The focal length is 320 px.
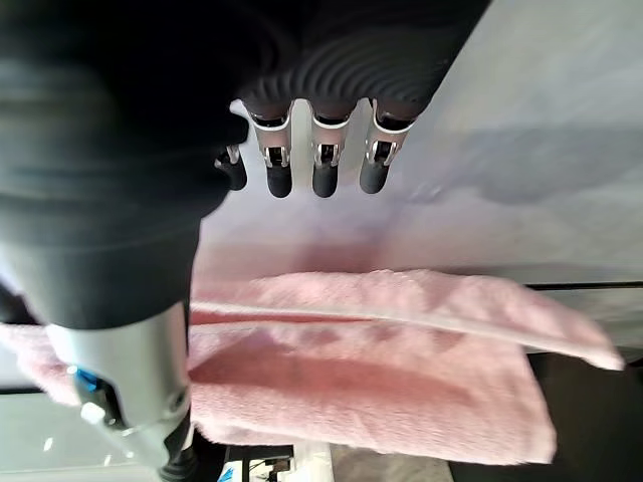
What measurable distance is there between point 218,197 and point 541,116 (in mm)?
201

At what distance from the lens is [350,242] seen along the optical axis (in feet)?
0.86

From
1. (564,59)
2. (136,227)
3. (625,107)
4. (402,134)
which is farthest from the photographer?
(625,107)

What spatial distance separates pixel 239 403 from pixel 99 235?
18.9 cm

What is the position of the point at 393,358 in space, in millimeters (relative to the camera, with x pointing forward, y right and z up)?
(249, 68, -80)

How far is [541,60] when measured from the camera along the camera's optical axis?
15.4cm

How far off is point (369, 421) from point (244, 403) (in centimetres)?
8.4

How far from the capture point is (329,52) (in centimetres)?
6.8

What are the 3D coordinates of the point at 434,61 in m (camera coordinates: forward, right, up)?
(0.075, 0.030, 0.046)

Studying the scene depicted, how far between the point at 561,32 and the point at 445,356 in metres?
0.21

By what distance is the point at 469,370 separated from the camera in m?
0.24

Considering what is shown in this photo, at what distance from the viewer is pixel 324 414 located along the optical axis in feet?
0.70

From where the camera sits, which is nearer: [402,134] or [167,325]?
[167,325]

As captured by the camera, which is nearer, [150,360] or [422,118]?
[150,360]

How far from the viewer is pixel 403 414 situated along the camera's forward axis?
0.21 m

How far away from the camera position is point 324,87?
0.08 metres

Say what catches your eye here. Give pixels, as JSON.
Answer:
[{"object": "towel", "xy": [372, 373]}]

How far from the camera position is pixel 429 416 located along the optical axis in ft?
0.71
